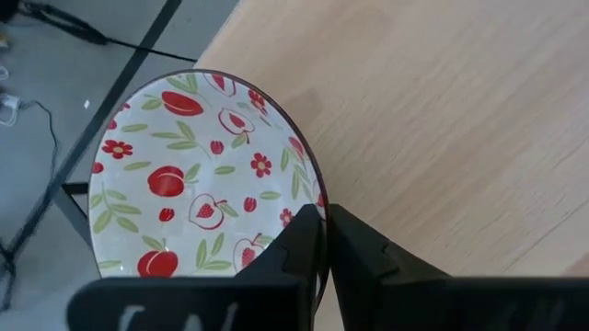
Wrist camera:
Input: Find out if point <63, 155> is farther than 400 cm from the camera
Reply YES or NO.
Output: NO
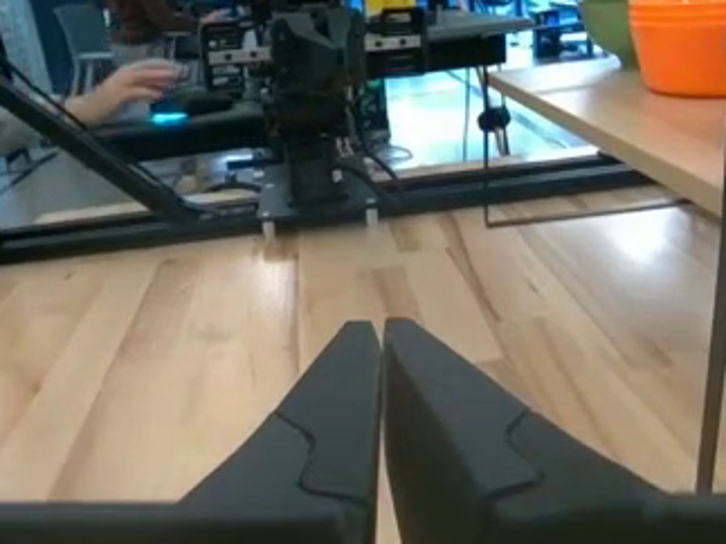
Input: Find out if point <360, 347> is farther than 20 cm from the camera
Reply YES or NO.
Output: NO
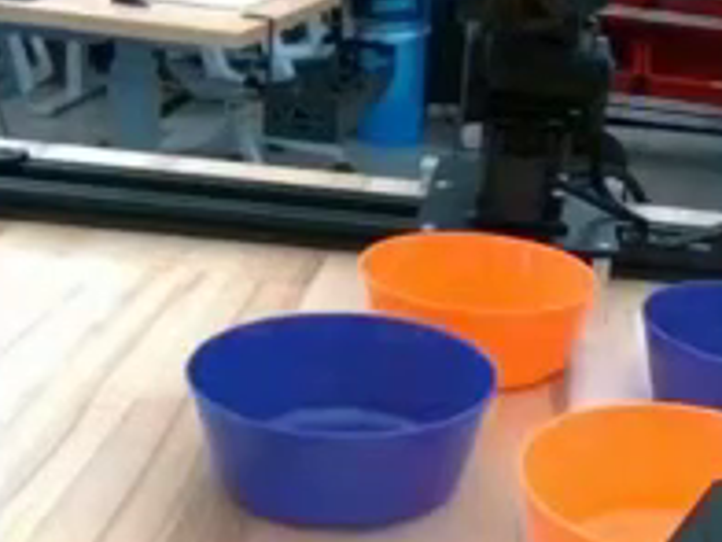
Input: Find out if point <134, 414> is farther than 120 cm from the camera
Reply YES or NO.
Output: NO
